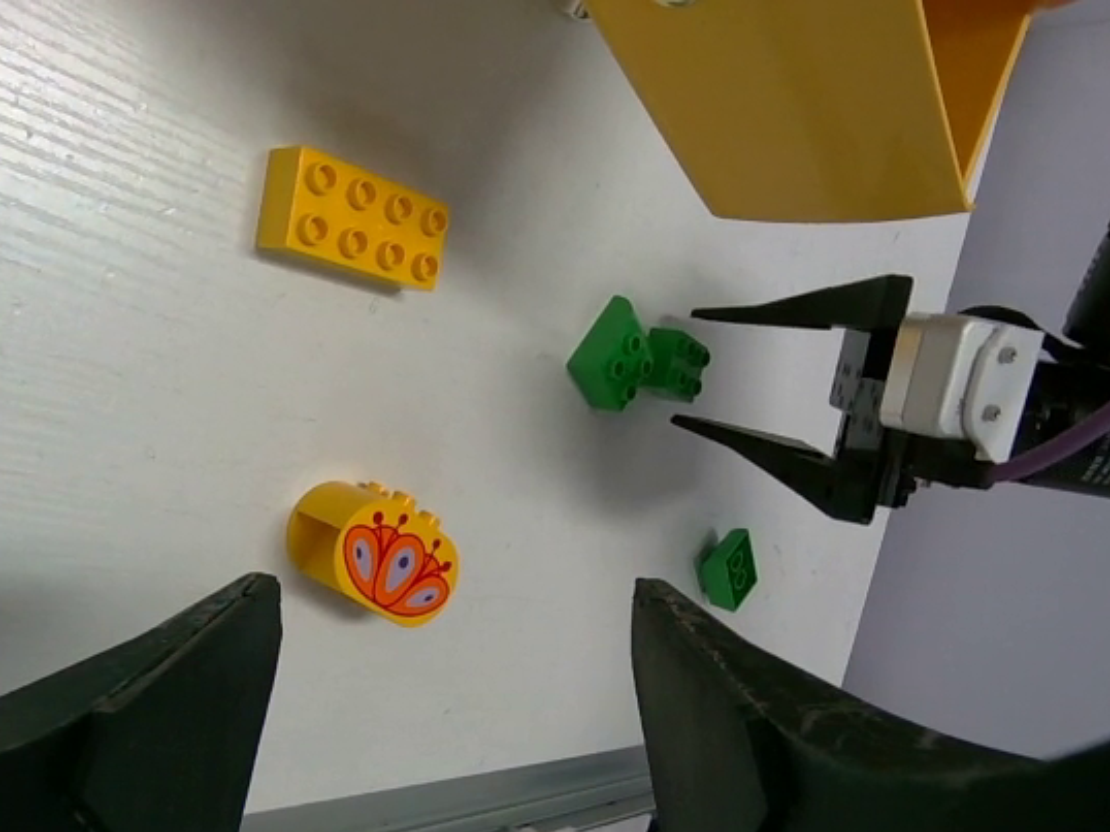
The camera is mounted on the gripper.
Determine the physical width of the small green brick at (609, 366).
36mm
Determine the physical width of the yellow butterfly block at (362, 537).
41mm
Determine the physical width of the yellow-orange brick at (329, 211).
32mm
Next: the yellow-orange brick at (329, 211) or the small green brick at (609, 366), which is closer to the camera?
the yellow-orange brick
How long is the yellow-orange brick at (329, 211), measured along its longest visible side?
65mm
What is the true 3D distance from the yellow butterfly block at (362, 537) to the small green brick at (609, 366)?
159mm
